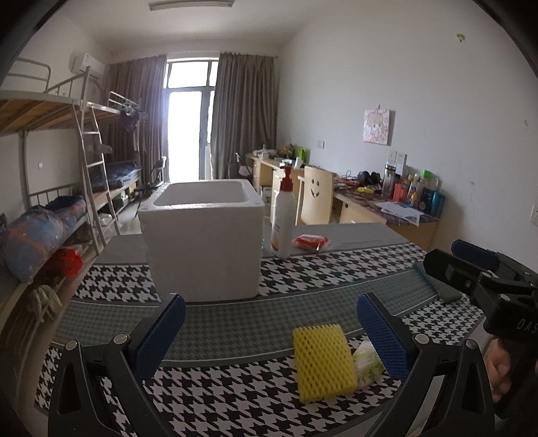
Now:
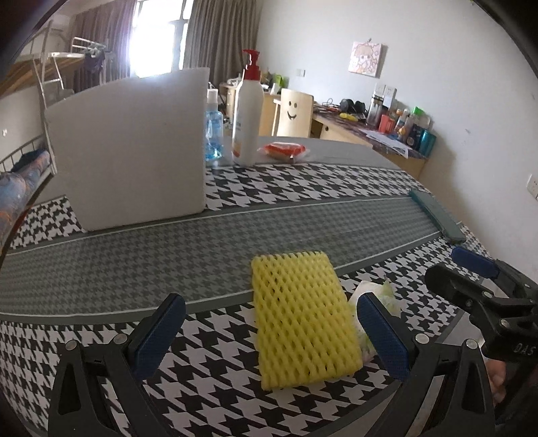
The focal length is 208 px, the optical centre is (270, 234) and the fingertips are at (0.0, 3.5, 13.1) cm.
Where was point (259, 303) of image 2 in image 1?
[298, 355]
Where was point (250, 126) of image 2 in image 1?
[286, 228]
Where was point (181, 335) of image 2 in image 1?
[249, 374]
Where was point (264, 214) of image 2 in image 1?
[298, 298]
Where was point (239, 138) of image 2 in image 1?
[277, 237]
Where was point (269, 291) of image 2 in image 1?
[304, 348]
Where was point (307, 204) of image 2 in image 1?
[329, 289]
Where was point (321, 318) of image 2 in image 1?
[334, 362]
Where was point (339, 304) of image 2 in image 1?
[345, 354]
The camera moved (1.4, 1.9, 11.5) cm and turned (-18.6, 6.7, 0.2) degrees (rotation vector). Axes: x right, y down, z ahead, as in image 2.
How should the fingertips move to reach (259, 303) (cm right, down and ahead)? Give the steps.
Same point in image 1: (298, 355)
Lens distortion: too large to triangulate
Depth by eye ≈ 15.1 cm
Right of the camera ≈ -0.8 cm
Down from the camera ≈ 5.3 cm
Offset = (right, down, depth) − fingertips = (-0.8, 5.3, 15.1) − (0.0, 3.5, 13.1) = (-0.8, 1.8, 2.0) cm
If I closed now, would that point be between the fingertips? no
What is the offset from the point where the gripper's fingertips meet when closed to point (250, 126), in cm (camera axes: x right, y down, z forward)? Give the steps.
Same point in image 1: (286, 228)
Lens distortion: too large to triangulate
Depth by eye ≈ 28.8 cm
Right of the camera ≈ -3.1 cm
Down from the camera ≈ -16.6 cm
Offset = (right, down, depth) − fingertips = (-3.1, -16.6, 28.8) − (0.0, 3.5, 13.1) = (-3.1, -20.1, 15.7) cm
If I closed now, would that point be between the fingertips? no
